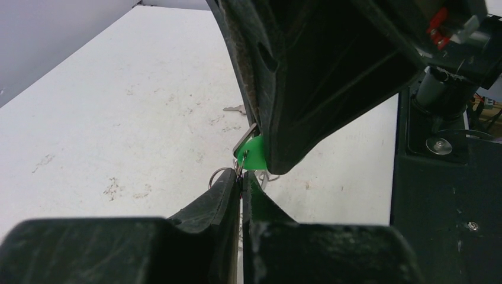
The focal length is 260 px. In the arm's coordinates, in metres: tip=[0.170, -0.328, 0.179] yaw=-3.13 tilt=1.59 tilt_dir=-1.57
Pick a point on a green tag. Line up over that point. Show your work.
Green tag: pixel (255, 163)
Going straight down, the gripper lands at: (240, 174)
Gap right in the image ≈ 0.011 m
Gap up in the image ≈ -0.008 m (measured parallel to the ground, though from here the point appears above the landing spot)
Image right, in the arm's axes = (cos(yaw), sin(yaw)) = (cos(-3.13), sin(-3.13)) = (-1.000, -0.012)
Image up, in the arm's axes = (-sin(yaw), cos(yaw)) = (0.012, -1.000)
Move = gap right × image right + gap up × image up = 0.011 × (-1.000, -0.012) + (-0.008) × (0.012, -1.000) = (-0.011, 0.008) m
Goal = tip + move = (0.170, -0.328) + (-0.011, 0.008) = (0.159, -0.320) m
Length of the move = √((-0.011)² + 0.008²) = 0.014 m
Lined up before moving (within 0.02 m)? 0.014 < 0.02, so yes
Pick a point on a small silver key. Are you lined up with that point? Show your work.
Small silver key: pixel (231, 109)
Going straight down, the gripper lands at: (240, 174)
Gap right in the image ≈ -0.041 m
Gap up in the image ≈ 0.234 m
Image right, in the arm's axes = (cos(yaw), sin(yaw)) = (cos(-3.13), sin(-3.13)) = (-1.000, -0.012)
Image up, in the arm's axes = (-sin(yaw), cos(yaw)) = (0.012, -1.000)
Move = gap right × image right + gap up × image up = -0.041 × (-1.000, -0.012) + 0.234 × (0.012, -1.000) = (0.044, -0.234) m
Goal = tip + move = (0.170, -0.328) + (0.044, -0.234) = (0.214, -0.562) m
Length of the move = √(0.044² + (-0.234)²) = 0.238 m
Lined up (within 0.02 m)? 0.238 ≥ 0.02, so no
